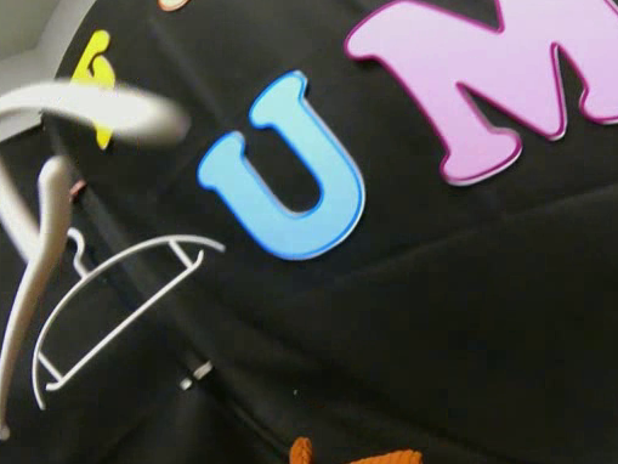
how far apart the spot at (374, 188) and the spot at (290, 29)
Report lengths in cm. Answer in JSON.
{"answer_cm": 30.4}
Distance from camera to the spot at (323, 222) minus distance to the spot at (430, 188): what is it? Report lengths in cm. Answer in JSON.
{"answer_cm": 12.4}
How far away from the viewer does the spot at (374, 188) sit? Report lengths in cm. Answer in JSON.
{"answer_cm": 53.4}
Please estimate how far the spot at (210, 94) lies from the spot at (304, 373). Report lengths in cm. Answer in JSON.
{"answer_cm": 75.0}
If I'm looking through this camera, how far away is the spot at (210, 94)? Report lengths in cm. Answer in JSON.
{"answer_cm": 62.6}
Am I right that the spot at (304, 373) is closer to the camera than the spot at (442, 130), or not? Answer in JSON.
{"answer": false}
